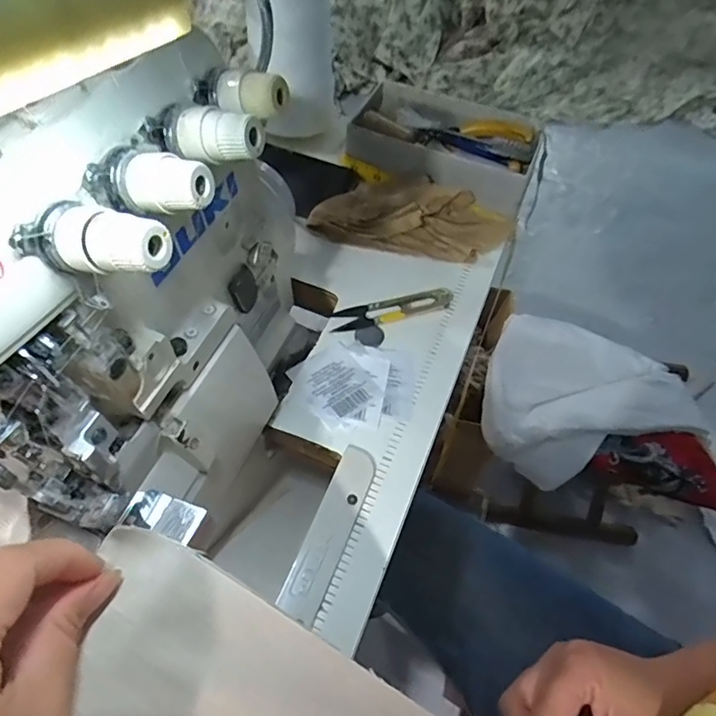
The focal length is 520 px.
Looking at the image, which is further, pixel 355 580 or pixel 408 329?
pixel 408 329

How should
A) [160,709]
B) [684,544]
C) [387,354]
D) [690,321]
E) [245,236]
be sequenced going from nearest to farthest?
[160,709] → [245,236] → [387,354] → [684,544] → [690,321]

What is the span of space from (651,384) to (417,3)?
64.83 inches

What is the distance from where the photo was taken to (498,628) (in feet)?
1.55

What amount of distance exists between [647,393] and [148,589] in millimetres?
957

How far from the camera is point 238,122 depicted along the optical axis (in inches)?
8.17

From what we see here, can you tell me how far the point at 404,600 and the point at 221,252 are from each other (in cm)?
36.5

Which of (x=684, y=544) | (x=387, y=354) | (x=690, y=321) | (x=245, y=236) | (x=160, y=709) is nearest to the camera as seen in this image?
(x=160, y=709)

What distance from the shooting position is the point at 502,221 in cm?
50.0

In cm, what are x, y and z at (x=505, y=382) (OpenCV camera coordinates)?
(25.0, 4.1, 89.0)

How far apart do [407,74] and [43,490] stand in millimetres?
2160

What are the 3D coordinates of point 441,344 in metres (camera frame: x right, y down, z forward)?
(0.067, -0.011, 0.421)

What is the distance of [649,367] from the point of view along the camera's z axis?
3.249 feet

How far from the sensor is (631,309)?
154.6 centimetres

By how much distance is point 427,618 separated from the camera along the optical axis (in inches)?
18.87

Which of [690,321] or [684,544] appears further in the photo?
[690,321]

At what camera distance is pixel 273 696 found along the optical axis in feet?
0.72

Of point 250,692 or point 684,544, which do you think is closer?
point 250,692

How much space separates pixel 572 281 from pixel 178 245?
4.942 ft

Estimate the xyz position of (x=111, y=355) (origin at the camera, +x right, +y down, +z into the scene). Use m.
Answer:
(-0.101, -0.001, 0.215)

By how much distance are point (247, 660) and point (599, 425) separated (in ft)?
2.65

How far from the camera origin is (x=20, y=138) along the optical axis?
179 mm

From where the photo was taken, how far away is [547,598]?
509 mm
